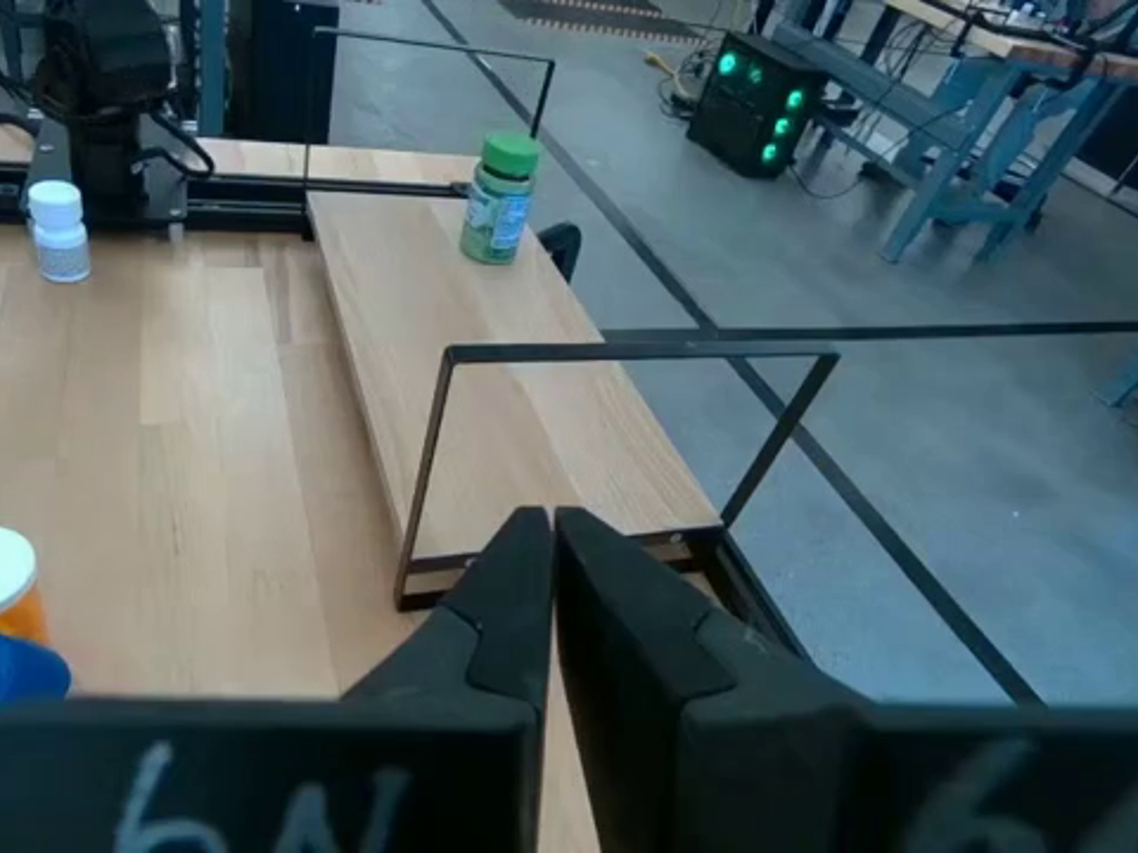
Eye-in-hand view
How long is the green bottle at 499,200 in actual size?
A: 60 mm
B: 34 mm
C: 19 mm
D: 106 mm
Answer: D
Compute the depth of the green bottle at 499,200 in camera coordinates.
A: 615 mm
B: 283 mm
C: 130 mm
Answer: A
Can you estimate how wide the green bottle at 499,200 actually is?
A: 48 mm
B: 34 mm
Answer: A
